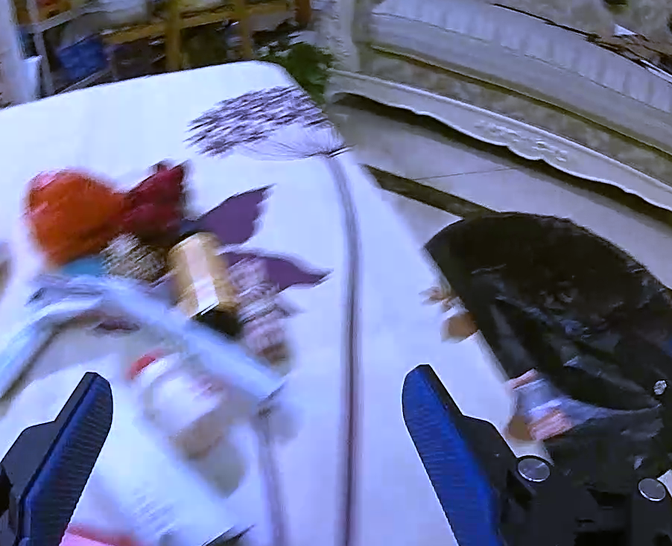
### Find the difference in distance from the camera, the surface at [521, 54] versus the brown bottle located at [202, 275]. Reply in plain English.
Looks like 1048 mm.

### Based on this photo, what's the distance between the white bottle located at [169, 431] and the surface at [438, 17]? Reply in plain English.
Around 1535 mm, point to point.

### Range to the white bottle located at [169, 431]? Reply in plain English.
The white bottle located at [169, 431] sits about 151 mm away.

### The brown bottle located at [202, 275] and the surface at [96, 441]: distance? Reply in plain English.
~113 mm

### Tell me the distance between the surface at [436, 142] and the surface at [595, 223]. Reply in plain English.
Around 651 mm.

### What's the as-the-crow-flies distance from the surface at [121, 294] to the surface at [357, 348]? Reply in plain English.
It's about 108 mm.

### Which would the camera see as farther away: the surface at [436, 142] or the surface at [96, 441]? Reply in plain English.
Farther: the surface at [436, 142]

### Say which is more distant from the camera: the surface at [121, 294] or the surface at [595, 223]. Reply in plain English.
Farther: the surface at [595, 223]

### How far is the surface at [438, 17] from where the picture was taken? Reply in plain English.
Roughly 1325 mm.

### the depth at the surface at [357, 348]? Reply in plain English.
That's 202 mm.

